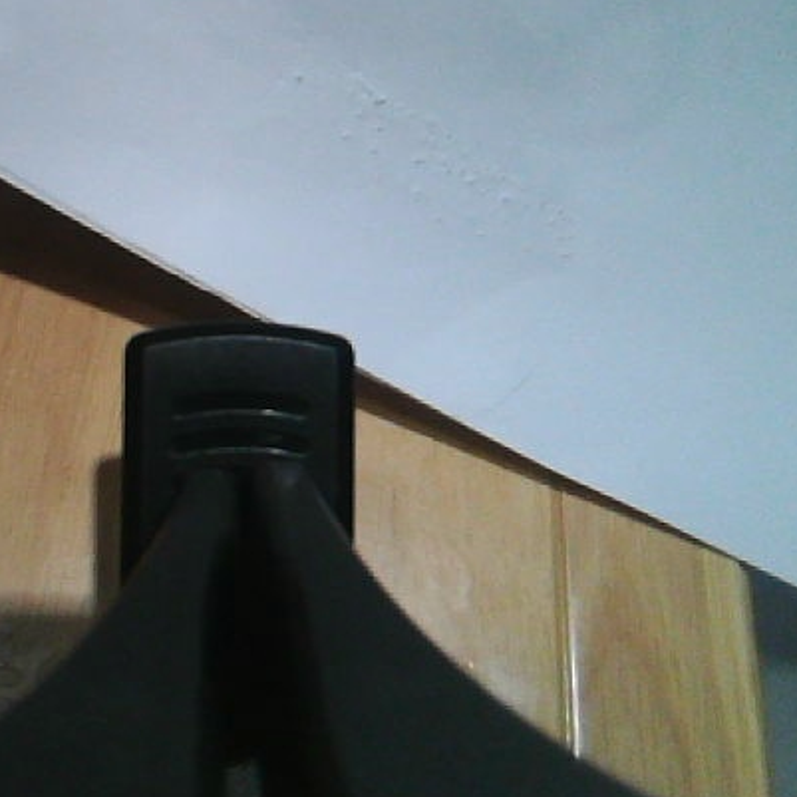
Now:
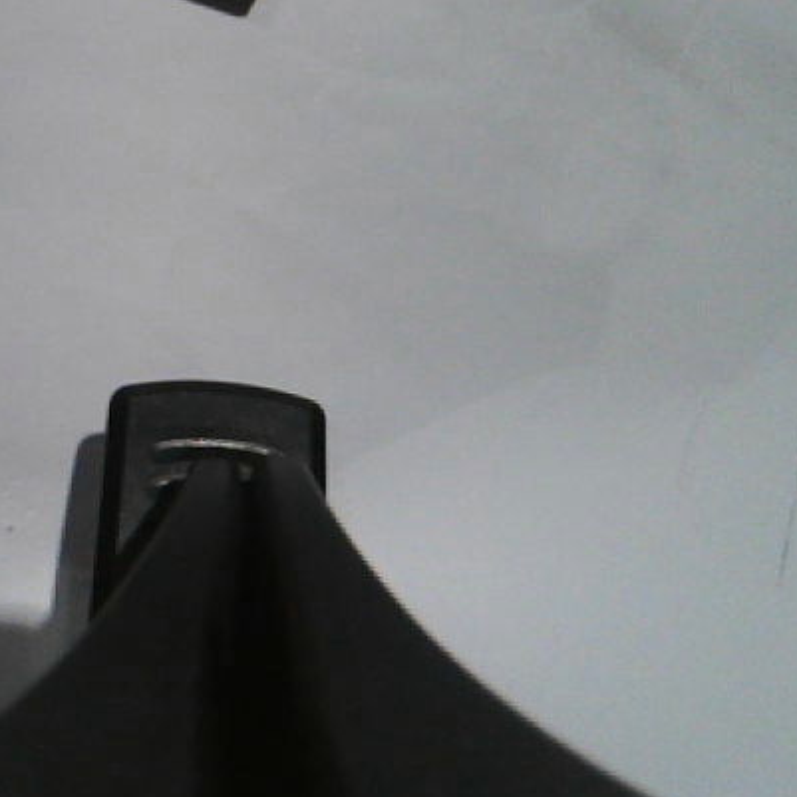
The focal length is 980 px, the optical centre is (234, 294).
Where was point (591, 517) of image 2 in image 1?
[602, 433]
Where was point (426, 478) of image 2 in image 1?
[449, 408]
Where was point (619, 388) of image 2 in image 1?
[624, 317]
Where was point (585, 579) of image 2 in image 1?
[599, 486]
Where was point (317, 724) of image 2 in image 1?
on the gripper
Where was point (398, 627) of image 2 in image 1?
on the gripper
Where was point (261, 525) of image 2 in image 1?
on the gripper
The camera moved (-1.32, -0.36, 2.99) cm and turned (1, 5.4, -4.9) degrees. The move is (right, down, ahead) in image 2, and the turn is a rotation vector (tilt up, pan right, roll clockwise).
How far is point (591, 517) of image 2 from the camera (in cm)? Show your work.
Same point in image 1: (602, 433)
Lens distortion: small
With the camera's turn undone = (602, 433) rotated by (-1, -5.4, 4.9) degrees = (488, 472)
Disparity in x = 488 - 591 = -103 px
Pixels from centre = 488 - 234 = 254 px
Depth = (focal length · move right - pixels from centre · move ahead) / disparity = (980 · (-1.32) - 254 · 2.99) / (-103) = (-1293.6 - 759.46) / (-103) = -2053.06 / (-103) = 19.9 cm
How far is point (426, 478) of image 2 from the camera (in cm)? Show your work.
Same point in image 1: (449, 408)
Lens distortion: small
With the camera's turn undone = (449, 408) rotated by (-1, -5.4, 4.9) degrees = (343, 437)
Disparity in x = 343 - 426 = -83 px
Pixels from centre = 343 - 234 = 109 px
Depth = (focal length · move right - pixels from centre · move ahead) / disparity = (980 · (-1.32) - 109 · 2.99) / (-83) = (-1293.6 - 325.91) / (-83) = -1619.51 / (-83) = 19.5 cm
